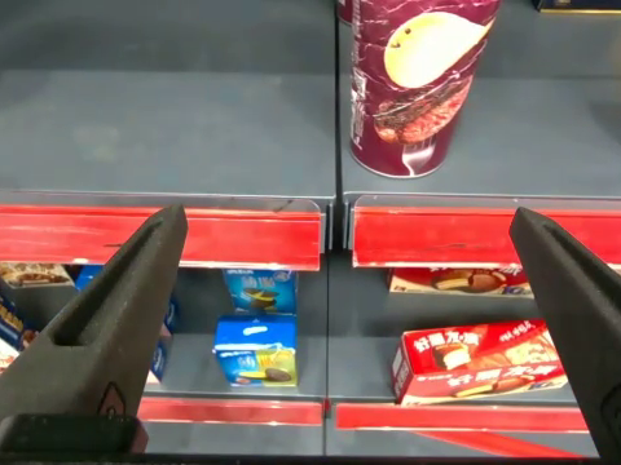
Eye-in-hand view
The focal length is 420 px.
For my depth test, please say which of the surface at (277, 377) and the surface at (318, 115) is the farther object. The surface at (277, 377).
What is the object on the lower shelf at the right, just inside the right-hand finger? It is a red snack box with Chinese writing and food pictures on it.
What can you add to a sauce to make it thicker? Cornstarch or flour
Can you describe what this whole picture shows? Grey shelves with red strips along their front edges hold some packaged snacks. A maroon can stands on the upper shelf, and blue and red boxes sit on the shelf below. Two dark gripper fingers reach in from the left and right sides.
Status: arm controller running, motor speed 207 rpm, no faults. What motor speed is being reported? 207 rpm
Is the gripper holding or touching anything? No, it looks empty.
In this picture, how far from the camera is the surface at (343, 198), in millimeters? 262 mm.
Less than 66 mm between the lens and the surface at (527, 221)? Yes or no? No.
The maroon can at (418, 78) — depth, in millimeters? 212 mm.
